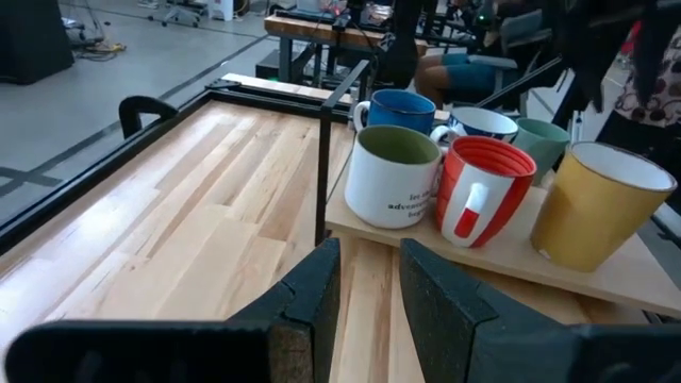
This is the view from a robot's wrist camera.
Operator: Does the handle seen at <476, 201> have to move left or right to be centred horizontally in the picture?
Robot: left
Operator: With respect to the yellow mug, does the wooden board seen at <630, 282> appear down or up in the frame?
Robot: down
Operator: For the wooden board seen at <630, 282> to end up at the handle, does it shift right or left?
Robot: left
Operator: Toward which side of the image, left or right, must the yellow mug move to be horizontally centred?
Robot: left
Operator: Regarding the picture, is the handle down or up from the wooden board seen at <630, 282>?
Robot: up
